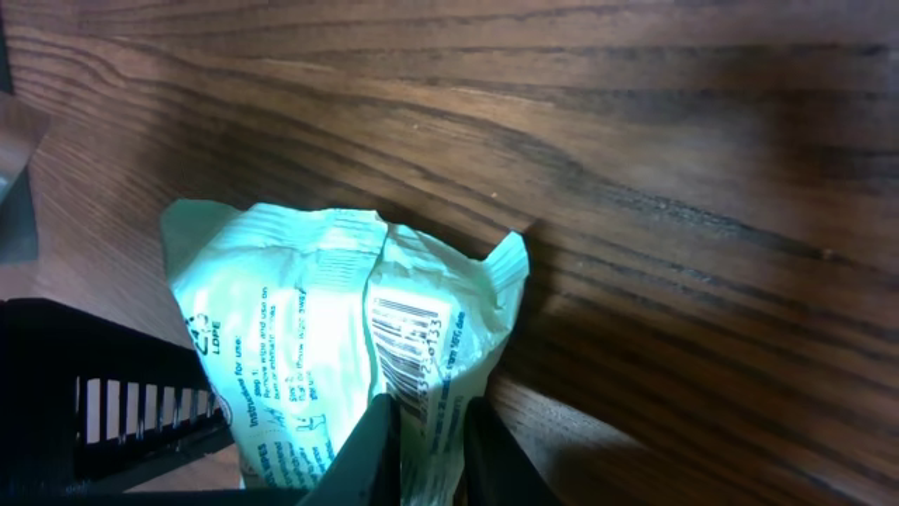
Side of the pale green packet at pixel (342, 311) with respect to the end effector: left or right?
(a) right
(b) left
b
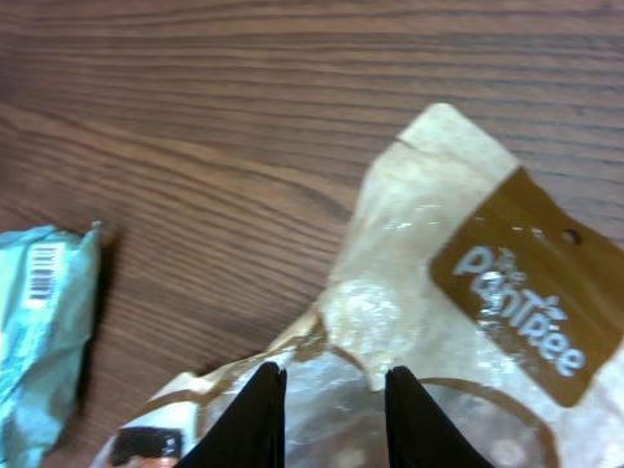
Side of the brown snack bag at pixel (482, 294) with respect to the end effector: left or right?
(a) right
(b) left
a
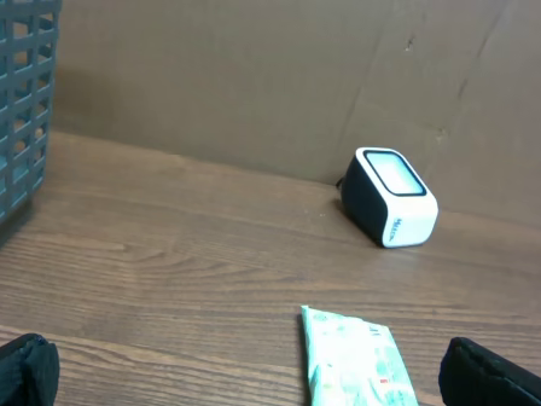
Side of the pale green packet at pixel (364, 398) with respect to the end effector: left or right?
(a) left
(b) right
b
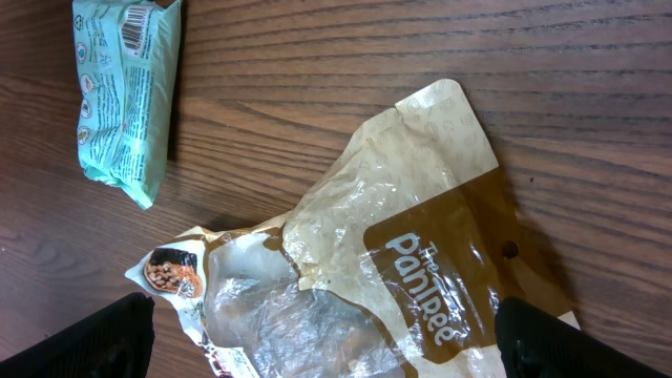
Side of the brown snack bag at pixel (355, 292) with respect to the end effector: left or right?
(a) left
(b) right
b
